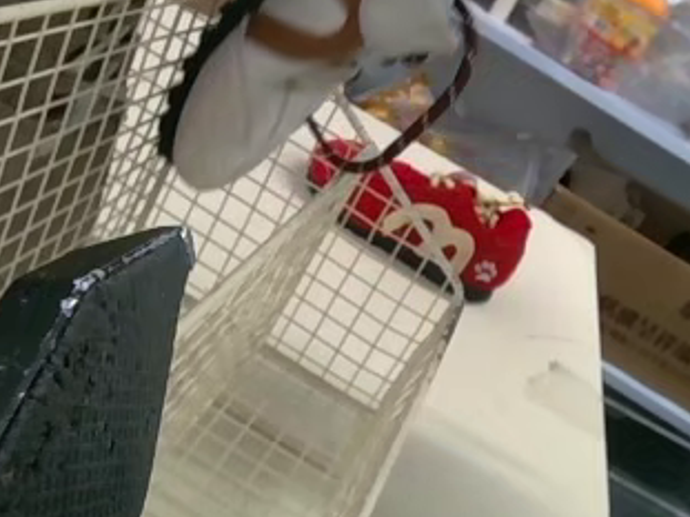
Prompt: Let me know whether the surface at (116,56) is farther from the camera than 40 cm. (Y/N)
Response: N

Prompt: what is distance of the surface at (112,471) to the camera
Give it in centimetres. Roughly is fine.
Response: Approx. 8 cm

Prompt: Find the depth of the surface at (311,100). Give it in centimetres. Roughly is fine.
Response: Approx. 31 cm

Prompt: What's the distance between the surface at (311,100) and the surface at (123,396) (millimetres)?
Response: Approx. 238 mm

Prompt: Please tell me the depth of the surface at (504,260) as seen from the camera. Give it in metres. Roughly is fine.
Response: Approx. 0.61 m

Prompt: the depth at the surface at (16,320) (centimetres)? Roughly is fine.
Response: Approx. 7 cm

